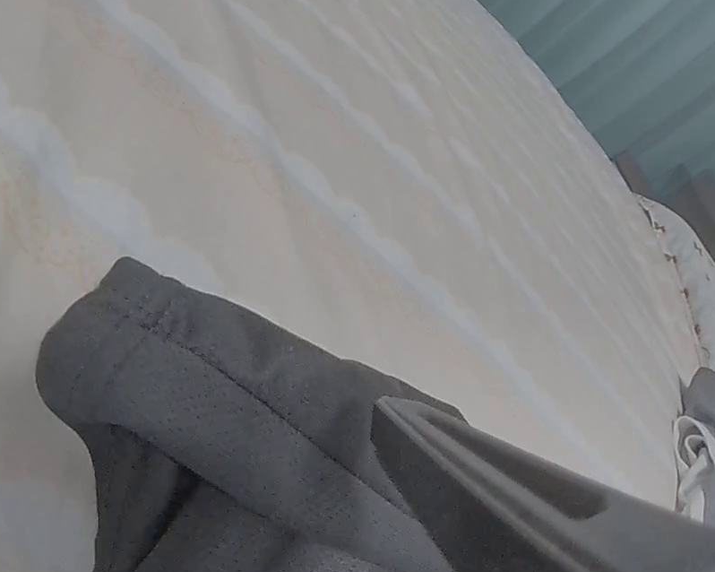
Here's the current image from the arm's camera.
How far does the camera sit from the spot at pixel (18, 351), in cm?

The spot at pixel (18, 351) sits about 8.6 centimetres away.

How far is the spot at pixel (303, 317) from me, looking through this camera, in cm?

The spot at pixel (303, 317) sits about 16.2 centimetres away.

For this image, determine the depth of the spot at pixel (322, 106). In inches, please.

Somewhere near 9.0 inches.

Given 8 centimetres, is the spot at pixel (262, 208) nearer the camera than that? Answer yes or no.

no

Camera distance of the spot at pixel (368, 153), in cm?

24.2 centimetres.

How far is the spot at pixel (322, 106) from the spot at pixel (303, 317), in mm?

The distance is about 120 millimetres.

